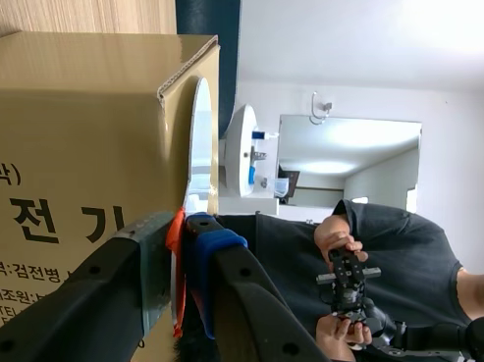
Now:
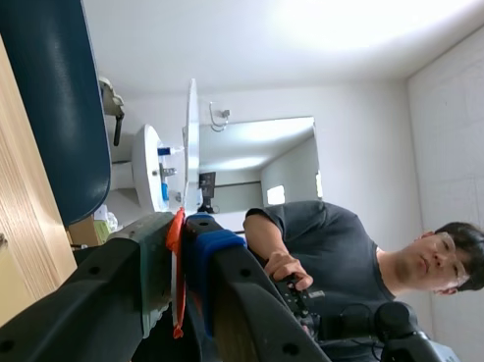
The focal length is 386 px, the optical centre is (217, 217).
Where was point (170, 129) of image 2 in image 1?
[268, 114]
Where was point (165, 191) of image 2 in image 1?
[252, 175]
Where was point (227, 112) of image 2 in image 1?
[329, 105]
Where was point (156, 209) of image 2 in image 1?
[241, 191]
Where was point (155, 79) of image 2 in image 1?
[264, 62]
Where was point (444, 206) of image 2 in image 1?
out of view
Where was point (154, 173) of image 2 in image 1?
[245, 154]
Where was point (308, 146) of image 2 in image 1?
[407, 158]
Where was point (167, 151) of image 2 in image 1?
[261, 136]
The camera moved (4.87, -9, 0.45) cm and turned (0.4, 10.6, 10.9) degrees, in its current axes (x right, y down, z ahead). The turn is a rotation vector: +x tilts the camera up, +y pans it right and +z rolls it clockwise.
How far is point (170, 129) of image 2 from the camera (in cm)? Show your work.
Match in image 1: (268, 114)
Lens distortion: small
With the camera's turn undone = (268, 114) rotated by (-0.4, -10.6, -10.9) degrees = (177, 116)
Parallax in y = 116 − 129 = -13 px
Pixels from centre = 116 − 217 = -101 px
Depth = (focal length × move down − pixels from centre × move ahead) / parallax = (386 × (-9) − (-101) × 0.45) / (-13) = (-3474 − (-45.45)) / (-13) = -3428.55 / (-13) = 263.7 cm
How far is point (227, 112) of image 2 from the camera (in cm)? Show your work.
Match in image 1: (329, 105)
Lens distortion: small
With the camera's turn undone = (329, 105) rotated by (-0.4, -10.6, -10.9) degrees = (233, 99)
Parallax in y = 99 − 112 = -13 px
Pixels from centre = 99 − 217 = -118 px
Depth = (focal length × move down − pixels from centre × move ahead) / parallax = (386 × (-9) − (-118) × 0.45) / (-13) = (-3474 − (-53.1)) / (-13) = -3420.9 / (-13) = 263.1 cm
